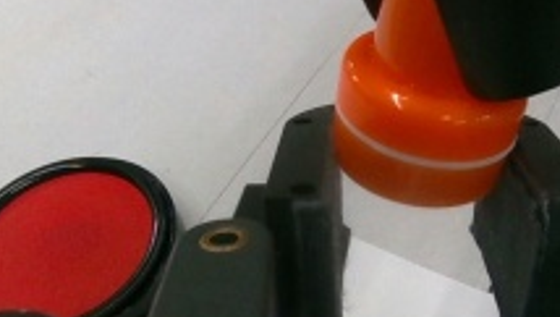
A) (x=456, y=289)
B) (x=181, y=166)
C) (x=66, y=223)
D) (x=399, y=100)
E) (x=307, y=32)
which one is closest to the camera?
(x=399, y=100)

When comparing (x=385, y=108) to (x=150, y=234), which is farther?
(x=150, y=234)

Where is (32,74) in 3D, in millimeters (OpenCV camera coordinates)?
(-102, -34, 262)

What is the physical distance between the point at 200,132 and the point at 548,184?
0.540 ft

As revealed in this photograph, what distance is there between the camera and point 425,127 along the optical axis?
7.3 centimetres

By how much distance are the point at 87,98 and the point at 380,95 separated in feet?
0.64

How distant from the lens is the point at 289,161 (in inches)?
3.40

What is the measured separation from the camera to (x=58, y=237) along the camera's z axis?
18.8 cm

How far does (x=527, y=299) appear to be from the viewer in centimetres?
8.0

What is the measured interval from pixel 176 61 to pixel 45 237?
0.10 metres

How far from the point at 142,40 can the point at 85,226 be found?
10.6cm

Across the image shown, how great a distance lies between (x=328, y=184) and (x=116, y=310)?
10.9 cm

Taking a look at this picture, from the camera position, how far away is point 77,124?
0.24 meters

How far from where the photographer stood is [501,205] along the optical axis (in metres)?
0.09

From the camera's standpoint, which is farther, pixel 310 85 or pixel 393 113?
pixel 310 85

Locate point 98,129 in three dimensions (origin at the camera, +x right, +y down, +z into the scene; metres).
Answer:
(-0.068, -0.010, 0.234)

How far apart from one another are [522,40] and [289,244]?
0.129 feet

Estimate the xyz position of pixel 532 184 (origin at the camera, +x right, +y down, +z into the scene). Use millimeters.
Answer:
(37, 4, 78)

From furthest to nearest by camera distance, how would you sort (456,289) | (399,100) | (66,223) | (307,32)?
(307,32), (66,223), (456,289), (399,100)

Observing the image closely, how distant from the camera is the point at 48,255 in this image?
184mm

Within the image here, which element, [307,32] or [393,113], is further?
[307,32]

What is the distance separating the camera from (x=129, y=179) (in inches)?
7.77

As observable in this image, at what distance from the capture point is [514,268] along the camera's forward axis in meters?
0.08
